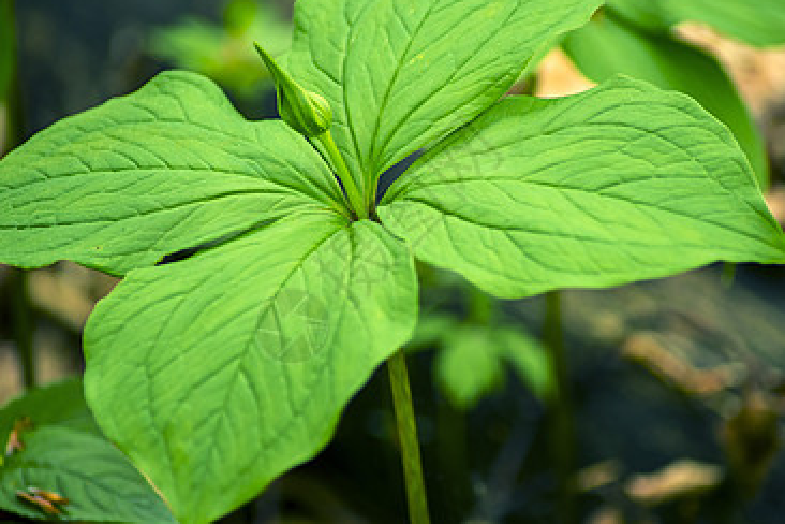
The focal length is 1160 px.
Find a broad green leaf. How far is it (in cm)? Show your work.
Location: (586, 196)
Opposite edges: (380, 209), (753, 187)
Size in the image = sqrt((753 - 380)^2 + (209 - 187)^2) = 374 px
Physical size ≈ 7.1 cm
Distance from the camera = focal length * physical size / size in the image = 1160 * 7.1 / 374 = 22.0 cm
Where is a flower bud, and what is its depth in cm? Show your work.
Location: (299, 102)
Opposite edges: (256, 46), (322, 132)
Size in the image = sqrt((322 - 256)^2 + (132 - 46)^2) = 108 px
Physical size ≈ 2.1 cm
Distance from the camera = focal length * physical size / size in the image = 1160 * 2.1 / 108 = 22.6 cm
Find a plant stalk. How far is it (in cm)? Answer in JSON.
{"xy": [18, 275], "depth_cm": 38.2}
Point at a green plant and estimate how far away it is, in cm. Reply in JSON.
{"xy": [346, 250], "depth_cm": 22.3}
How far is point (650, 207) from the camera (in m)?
0.212
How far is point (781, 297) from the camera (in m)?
0.501
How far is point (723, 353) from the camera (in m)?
0.457
